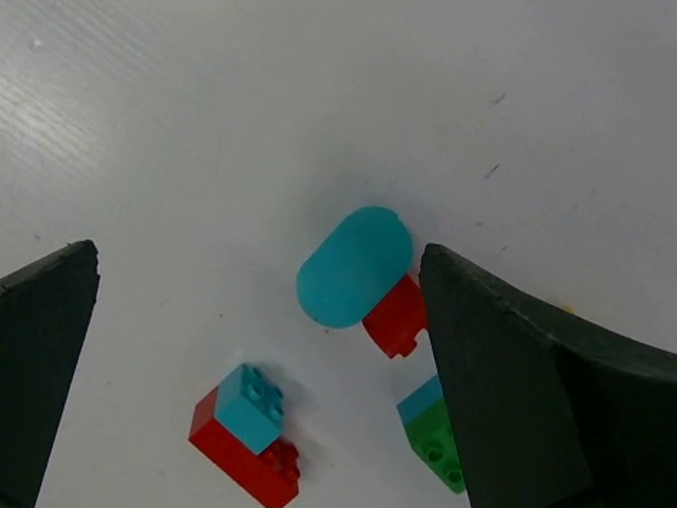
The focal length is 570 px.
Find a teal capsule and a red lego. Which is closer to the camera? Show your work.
Teal capsule: pixel (366, 256), depth ≈ 26.4 cm
Red lego: pixel (270, 475), depth ≈ 29.2 cm
Comparison: 26.4 < 29.2
Answer: teal capsule
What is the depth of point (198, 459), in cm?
32.5
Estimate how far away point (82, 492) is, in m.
0.329
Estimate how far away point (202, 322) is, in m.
0.308
